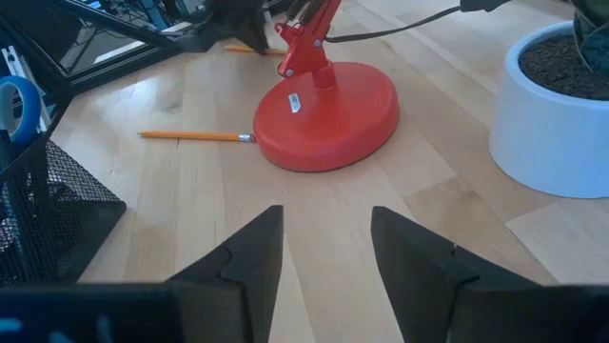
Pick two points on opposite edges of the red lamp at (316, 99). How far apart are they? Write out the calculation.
Actual span ≈ 11.6 cm
Endpoints: (286, 53), (355, 161)
Span in the image = √((355 − 286)² + (161 − 53)²) = 128 px
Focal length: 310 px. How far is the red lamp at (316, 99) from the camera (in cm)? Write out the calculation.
Distance = focal length × actual span ÷ span in the image = 310 × 11.6 ÷ 128 = 28.1 cm
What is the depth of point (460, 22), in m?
0.386
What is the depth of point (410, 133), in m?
0.279
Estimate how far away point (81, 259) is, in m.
0.276
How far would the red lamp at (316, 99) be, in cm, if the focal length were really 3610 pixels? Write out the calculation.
Distance = focal length × actual span ÷ span in the image = 3610 × 11.6 ÷ 128 = 327.2 cm
